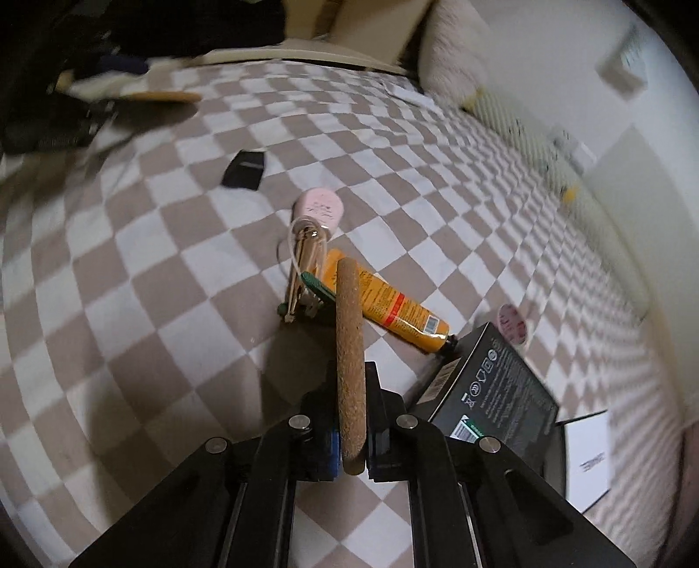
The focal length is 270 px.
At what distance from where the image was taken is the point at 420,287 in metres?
0.203

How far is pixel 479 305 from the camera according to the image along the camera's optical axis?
221 mm

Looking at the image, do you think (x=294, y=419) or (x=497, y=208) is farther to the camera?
(x=497, y=208)

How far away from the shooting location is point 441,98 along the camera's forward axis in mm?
479

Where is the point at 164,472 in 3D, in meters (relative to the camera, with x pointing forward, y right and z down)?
(0.086, -0.091, 0.083)

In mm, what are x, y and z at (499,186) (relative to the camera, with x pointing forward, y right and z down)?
(385, 254, -197)

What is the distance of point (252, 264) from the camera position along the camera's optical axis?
6.18 inches

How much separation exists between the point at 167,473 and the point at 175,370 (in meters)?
0.055

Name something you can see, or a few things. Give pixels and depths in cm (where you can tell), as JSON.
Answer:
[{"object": "pink case", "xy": [316, 209], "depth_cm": 17.7}, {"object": "black case", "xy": [244, 169], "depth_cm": 15.7}, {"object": "tape roll", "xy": [512, 324], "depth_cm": 19.4}, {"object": "black box", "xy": [489, 393], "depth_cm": 13.2}, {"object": "white paper", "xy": [587, 458]}, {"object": "orange tube", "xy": [389, 301], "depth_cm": 16.3}]

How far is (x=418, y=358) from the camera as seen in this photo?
17.5cm

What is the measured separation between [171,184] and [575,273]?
0.590 metres

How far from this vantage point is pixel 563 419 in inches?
7.71

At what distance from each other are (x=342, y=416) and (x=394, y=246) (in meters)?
0.159

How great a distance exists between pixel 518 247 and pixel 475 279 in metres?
0.138

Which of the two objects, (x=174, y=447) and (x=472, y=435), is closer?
(x=174, y=447)

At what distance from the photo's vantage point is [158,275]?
0.127 metres

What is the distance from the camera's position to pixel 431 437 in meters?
0.068

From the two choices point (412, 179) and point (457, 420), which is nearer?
point (457, 420)
